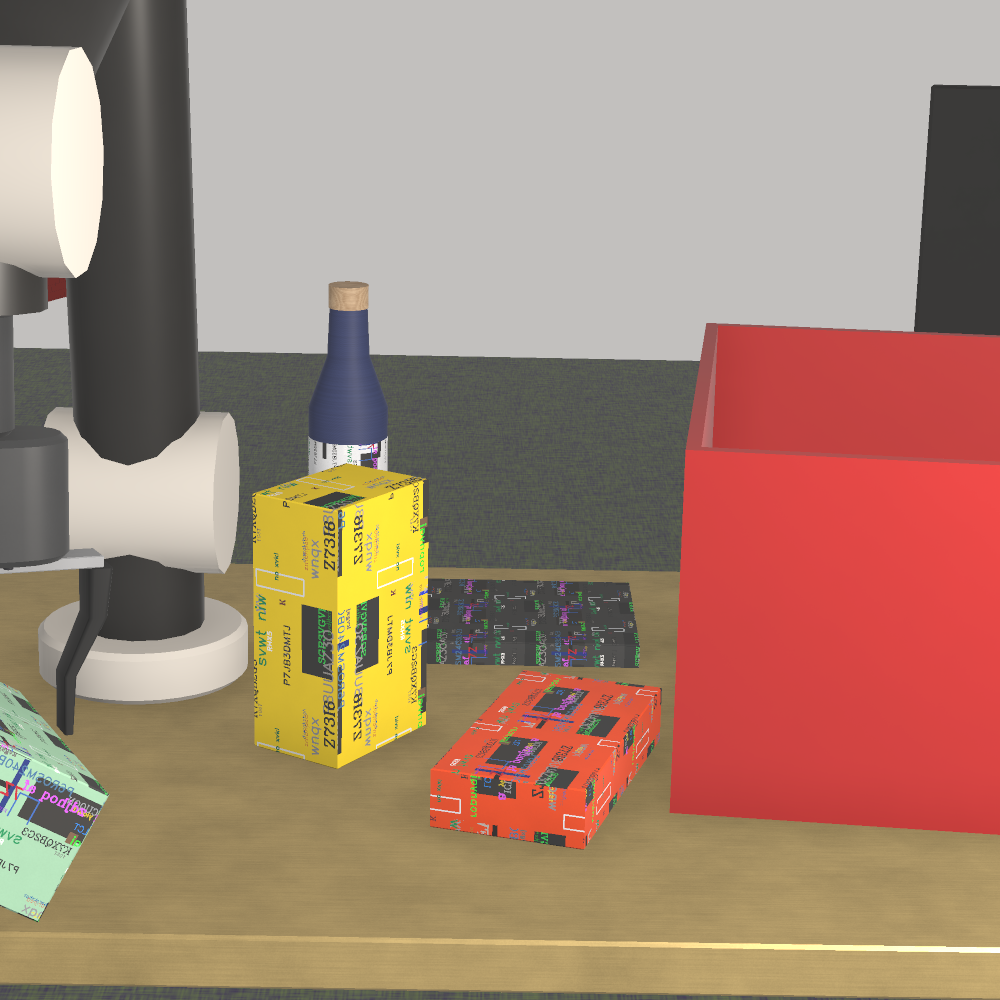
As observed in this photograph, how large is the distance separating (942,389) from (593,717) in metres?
0.413

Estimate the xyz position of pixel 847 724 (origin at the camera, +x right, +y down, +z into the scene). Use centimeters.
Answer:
(20.0, 12.9, 130.3)

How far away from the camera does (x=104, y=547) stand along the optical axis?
4.846 ft

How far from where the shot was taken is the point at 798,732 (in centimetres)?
130.8

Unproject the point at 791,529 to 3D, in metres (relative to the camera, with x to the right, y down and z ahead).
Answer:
(0.164, 0.017, 1.276)

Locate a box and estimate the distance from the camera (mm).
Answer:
(546, 759), 1310 mm

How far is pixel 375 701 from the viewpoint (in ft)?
4.610

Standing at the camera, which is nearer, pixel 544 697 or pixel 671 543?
pixel 544 697

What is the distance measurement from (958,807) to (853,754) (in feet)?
0.224

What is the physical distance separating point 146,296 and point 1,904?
1.658ft

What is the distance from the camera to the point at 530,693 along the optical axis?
1.415 m

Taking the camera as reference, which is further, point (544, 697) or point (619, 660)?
point (619, 660)

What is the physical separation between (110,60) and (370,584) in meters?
0.354

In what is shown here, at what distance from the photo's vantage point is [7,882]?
1.028 metres

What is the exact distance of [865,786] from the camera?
1311 mm

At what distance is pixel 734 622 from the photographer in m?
1.295

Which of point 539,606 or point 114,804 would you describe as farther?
point 539,606

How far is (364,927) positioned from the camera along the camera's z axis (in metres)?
1.178
